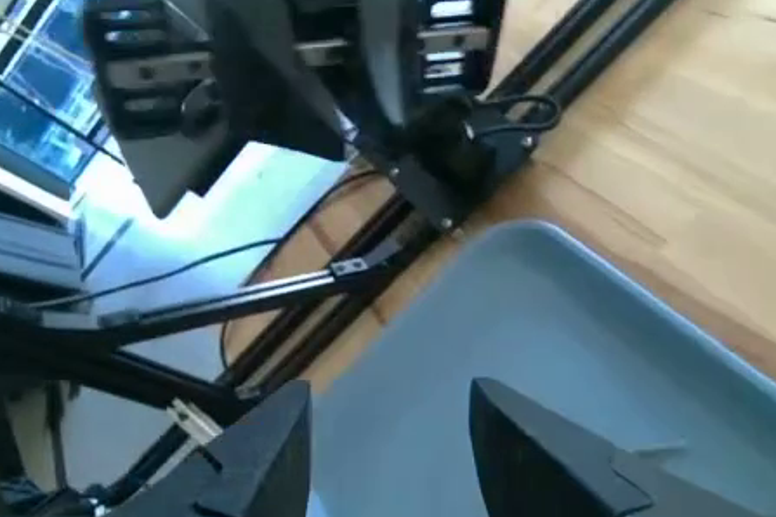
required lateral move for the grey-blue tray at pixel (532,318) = Right.
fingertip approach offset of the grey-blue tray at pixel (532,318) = 35.7 cm.
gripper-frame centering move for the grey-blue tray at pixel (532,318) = Right by 15.2 cm, down by 12.7 cm.
